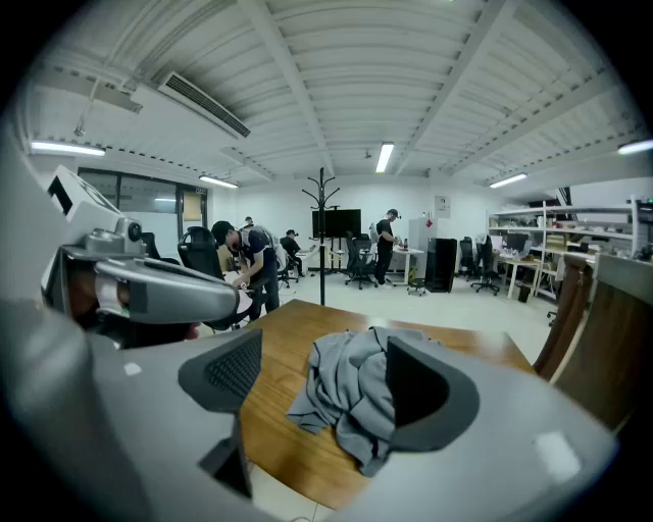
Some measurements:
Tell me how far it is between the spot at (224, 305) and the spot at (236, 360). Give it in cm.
4.6
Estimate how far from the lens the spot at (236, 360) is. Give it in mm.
57
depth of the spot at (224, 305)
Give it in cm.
9.1
